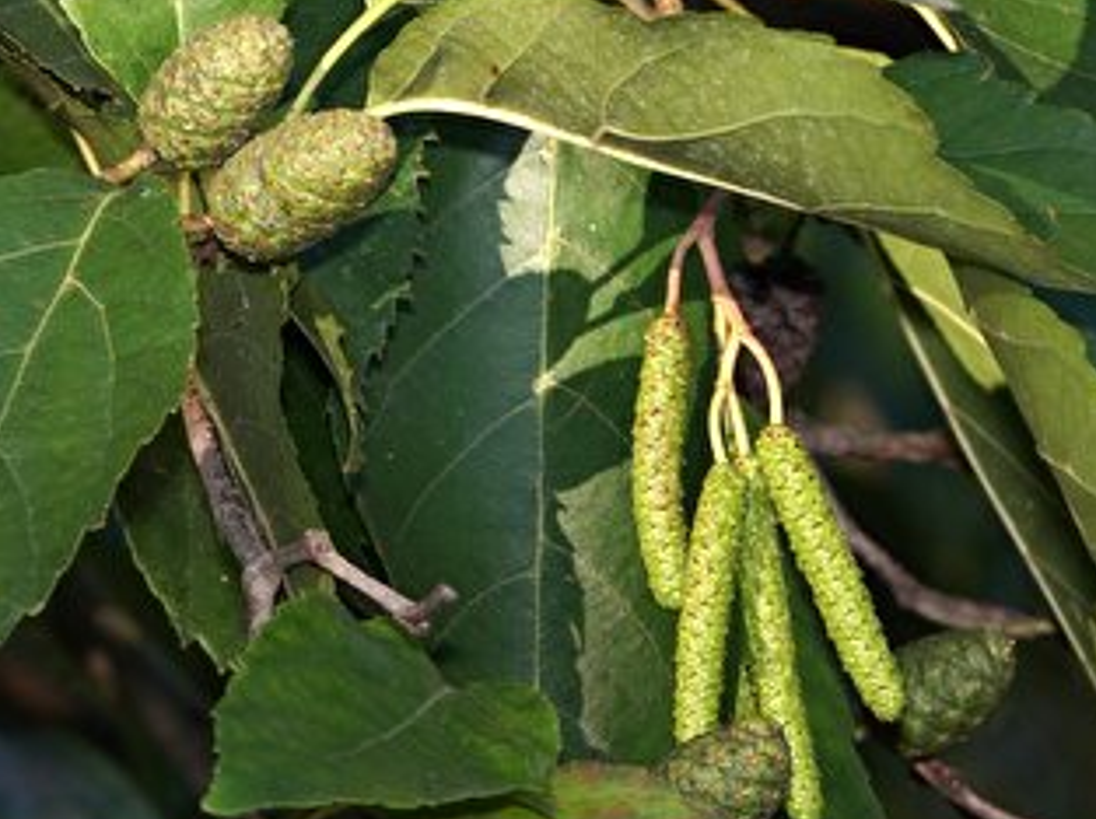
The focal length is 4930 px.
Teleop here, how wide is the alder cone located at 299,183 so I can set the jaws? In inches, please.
0.5 inches
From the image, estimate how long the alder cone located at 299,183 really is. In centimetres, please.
2.0 centimetres
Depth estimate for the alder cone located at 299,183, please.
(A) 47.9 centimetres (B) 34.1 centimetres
(A) 47.9 centimetres
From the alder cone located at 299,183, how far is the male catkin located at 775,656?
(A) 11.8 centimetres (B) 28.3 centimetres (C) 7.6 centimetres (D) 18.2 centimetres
(C) 7.6 centimetres
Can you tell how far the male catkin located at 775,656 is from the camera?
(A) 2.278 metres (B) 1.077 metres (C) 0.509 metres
(C) 0.509 metres
